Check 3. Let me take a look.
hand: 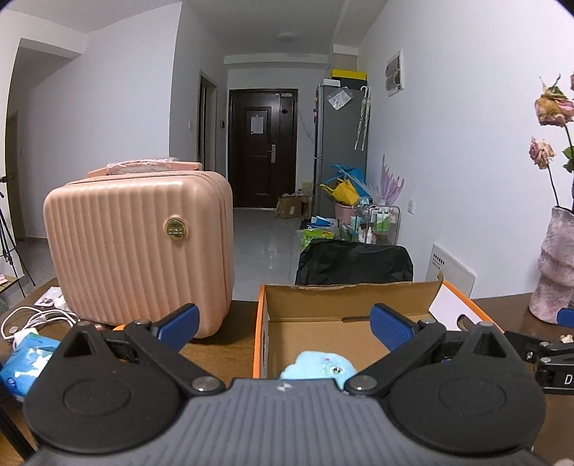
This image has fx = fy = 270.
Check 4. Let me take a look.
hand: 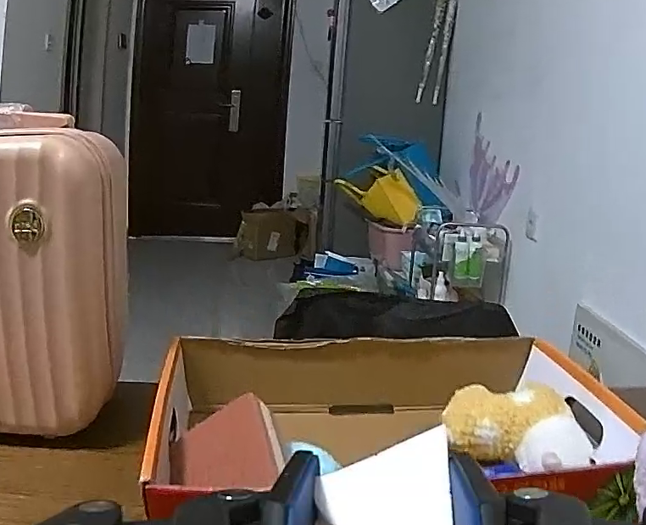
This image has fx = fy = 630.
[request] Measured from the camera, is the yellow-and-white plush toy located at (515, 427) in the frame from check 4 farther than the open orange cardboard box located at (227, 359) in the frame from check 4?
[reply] no
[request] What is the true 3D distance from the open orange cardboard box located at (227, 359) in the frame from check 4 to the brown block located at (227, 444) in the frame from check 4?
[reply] The 3D distance between the open orange cardboard box located at (227, 359) in the frame from check 4 and the brown block located at (227, 444) in the frame from check 4 comes to 0.16 meters.
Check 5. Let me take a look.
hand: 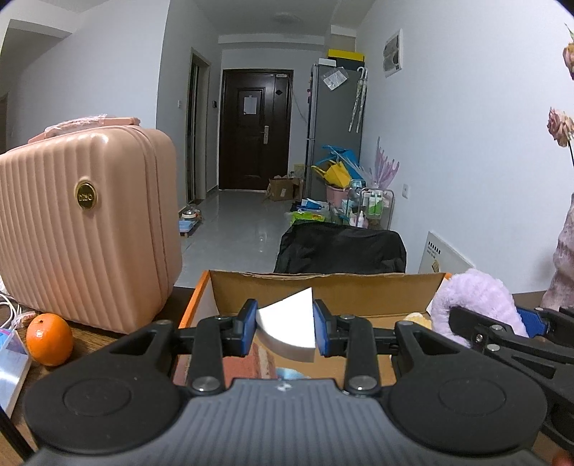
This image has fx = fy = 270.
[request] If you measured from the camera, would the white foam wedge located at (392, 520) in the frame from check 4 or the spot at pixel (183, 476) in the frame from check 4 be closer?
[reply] Of the white foam wedge located at (392, 520) in the frame from check 4 and the spot at pixel (183, 476) in the frame from check 4, the shallower in depth is the white foam wedge located at (392, 520) in the frame from check 4.
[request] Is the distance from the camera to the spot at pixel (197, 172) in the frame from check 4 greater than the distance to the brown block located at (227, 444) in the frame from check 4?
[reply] yes
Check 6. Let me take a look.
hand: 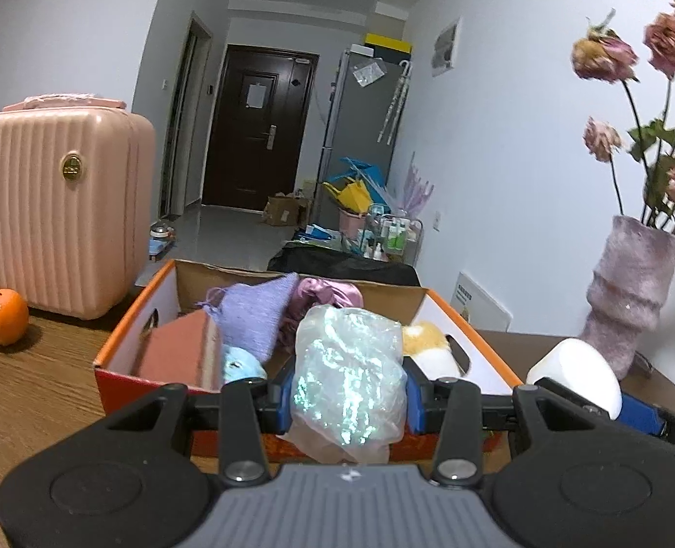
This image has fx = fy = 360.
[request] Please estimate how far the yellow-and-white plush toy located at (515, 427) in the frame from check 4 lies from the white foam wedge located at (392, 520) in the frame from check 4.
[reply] The distance of the yellow-and-white plush toy located at (515, 427) in the frame from check 4 from the white foam wedge located at (392, 520) in the frame from check 4 is about 0.35 meters.
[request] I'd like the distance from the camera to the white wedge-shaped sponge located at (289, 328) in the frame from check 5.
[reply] The camera is separated from the white wedge-shaped sponge located at (289, 328) in the frame from check 5 by 0.13 meters.
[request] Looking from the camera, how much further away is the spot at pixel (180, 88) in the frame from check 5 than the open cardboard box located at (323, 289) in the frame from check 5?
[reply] Relative to the open cardboard box located at (323, 289) in the frame from check 5, the spot at pixel (180, 88) in the frame from check 5 is further back by 2.12 meters.
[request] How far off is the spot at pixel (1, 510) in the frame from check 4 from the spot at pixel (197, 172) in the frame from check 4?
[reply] The distance from the spot at pixel (197, 172) in the frame from check 4 to the spot at pixel (1, 510) in the frame from check 4 is 4.42 meters.
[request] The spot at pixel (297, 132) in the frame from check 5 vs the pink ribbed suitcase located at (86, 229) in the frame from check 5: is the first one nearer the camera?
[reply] no
